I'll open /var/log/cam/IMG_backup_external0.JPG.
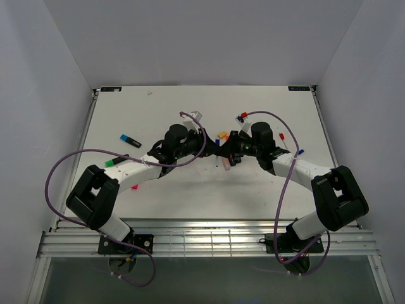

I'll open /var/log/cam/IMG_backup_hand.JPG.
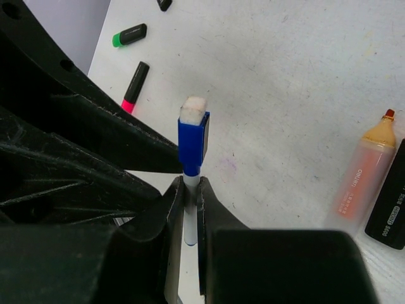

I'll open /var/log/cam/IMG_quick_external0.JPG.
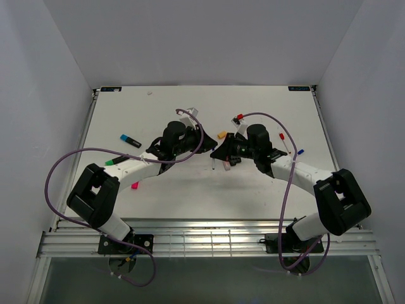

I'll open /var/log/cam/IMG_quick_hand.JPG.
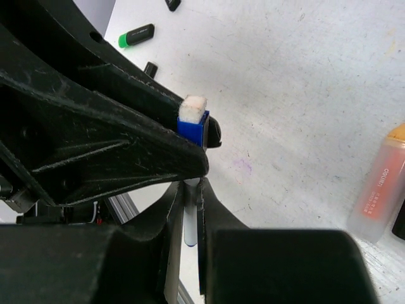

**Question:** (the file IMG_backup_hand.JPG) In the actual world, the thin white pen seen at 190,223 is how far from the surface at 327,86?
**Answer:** 17.0 cm.

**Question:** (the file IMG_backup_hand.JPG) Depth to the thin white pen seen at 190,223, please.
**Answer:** 15.6 cm.

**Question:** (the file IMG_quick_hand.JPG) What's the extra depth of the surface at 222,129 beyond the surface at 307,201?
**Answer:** 8.2 cm.

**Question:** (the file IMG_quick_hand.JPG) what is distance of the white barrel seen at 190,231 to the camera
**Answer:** 15.9 cm.

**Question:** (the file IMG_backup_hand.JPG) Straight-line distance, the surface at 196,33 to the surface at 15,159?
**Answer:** 30.7 cm.

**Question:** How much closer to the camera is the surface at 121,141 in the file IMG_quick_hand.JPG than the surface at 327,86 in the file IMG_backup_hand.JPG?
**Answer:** 11.5 cm.

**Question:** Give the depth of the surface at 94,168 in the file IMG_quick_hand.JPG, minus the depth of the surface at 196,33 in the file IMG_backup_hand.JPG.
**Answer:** -23.1 cm.

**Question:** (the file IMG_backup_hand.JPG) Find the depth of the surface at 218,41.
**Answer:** 32.0 cm.

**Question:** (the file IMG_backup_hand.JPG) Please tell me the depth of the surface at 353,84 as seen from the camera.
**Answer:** 20.4 cm.

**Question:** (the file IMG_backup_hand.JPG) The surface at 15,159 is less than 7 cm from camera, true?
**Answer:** No.

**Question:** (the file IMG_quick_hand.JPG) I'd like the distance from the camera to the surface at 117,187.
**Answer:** 11.9 cm.

